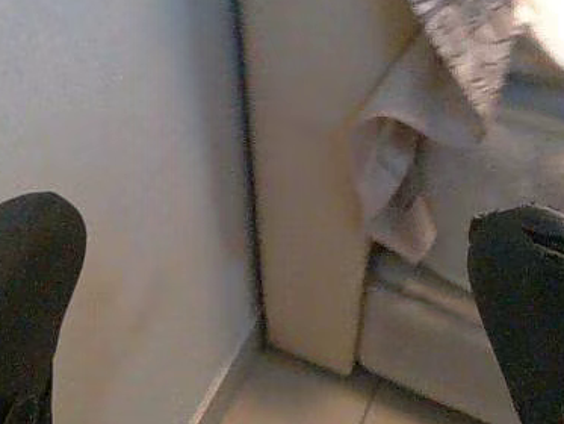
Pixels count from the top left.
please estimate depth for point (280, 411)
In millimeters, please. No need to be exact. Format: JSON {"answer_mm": 880}
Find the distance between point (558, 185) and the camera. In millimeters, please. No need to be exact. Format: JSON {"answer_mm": 539}
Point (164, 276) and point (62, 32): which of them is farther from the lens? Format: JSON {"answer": "point (164, 276)"}
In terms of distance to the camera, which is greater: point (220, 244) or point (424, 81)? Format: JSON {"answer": "point (220, 244)"}
